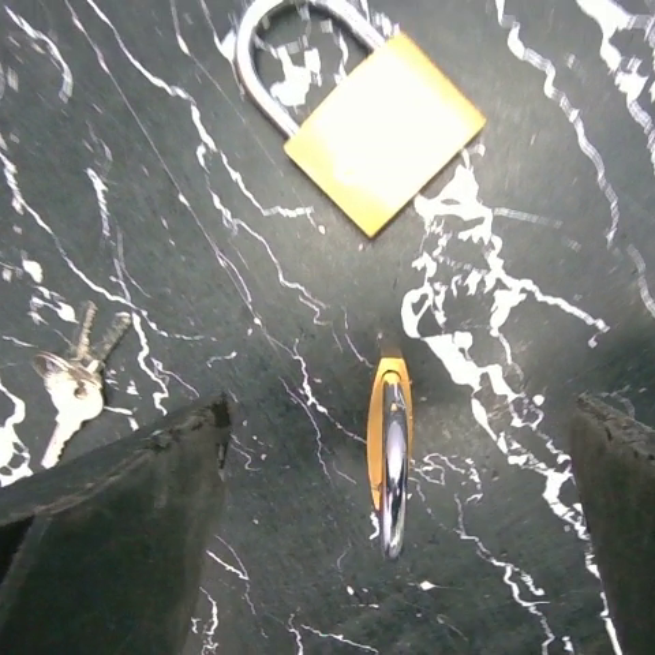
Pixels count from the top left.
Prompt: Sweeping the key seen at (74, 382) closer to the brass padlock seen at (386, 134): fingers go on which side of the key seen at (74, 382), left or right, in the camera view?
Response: left

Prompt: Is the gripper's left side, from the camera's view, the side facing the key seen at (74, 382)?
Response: yes

